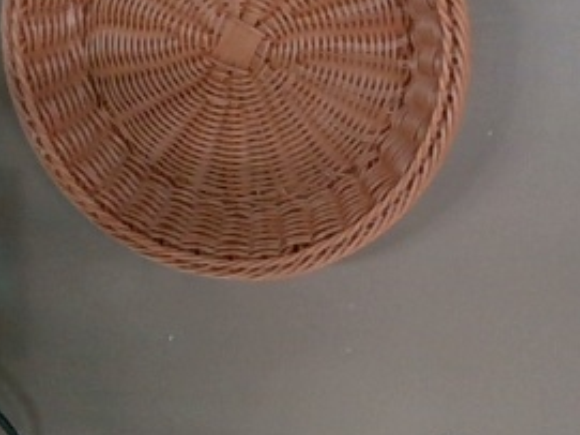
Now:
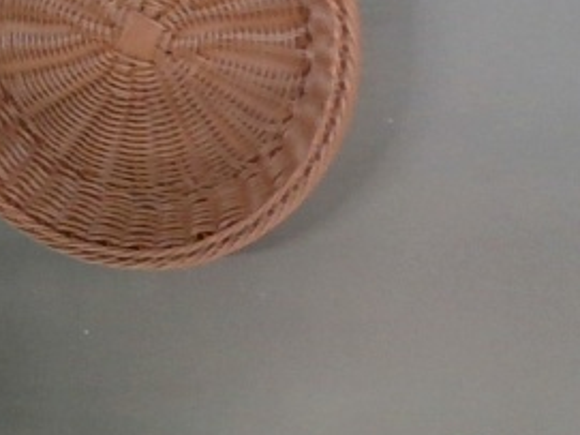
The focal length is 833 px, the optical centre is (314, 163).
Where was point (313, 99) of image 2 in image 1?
[415, 110]
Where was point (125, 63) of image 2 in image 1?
[222, 70]
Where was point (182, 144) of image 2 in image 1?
[278, 153]
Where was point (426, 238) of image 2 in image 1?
[523, 254]
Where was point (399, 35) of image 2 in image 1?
[503, 46]
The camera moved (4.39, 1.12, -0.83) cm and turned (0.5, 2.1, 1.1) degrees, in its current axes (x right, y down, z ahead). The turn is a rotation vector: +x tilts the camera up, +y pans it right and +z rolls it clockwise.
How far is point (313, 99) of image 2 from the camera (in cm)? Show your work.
Same point in image 1: (415, 110)
Lens distortion: small
Without the rotation = (415, 110) rotated by (-0.5, -2.1, -1.1) degrees = (383, 116)
Shift in x = 383 − 313 = 70 px
Pixels from centre = 383 − 314 = 69 px
Depth = (focal length × move right − pixels from centre × move ahead) / shift = (833 × 4.39 − 69 × (-0.83)) / 70 = (3656.87 − (-57.27)) / 70 = 3714.14 / 70 = 53.1 cm
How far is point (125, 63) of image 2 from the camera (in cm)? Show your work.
Same point in image 1: (222, 70)
Lens distortion: small
Without the rotation = (222, 70) rotated by (-0.5, -2.1, -1.1) degrees = (189, 79)
Shift in x = 189 − 125 = 64 px
Pixels from centre = 189 − 314 = -125 px
Depth = (focal length × move right − pixels from centre × move ahead) / shift = (833 × 4.39 − (-125) × (-0.83)) / 64 = (3656.87 − 103.75) / 64 = 3553.12 / 64 = 55.5 cm
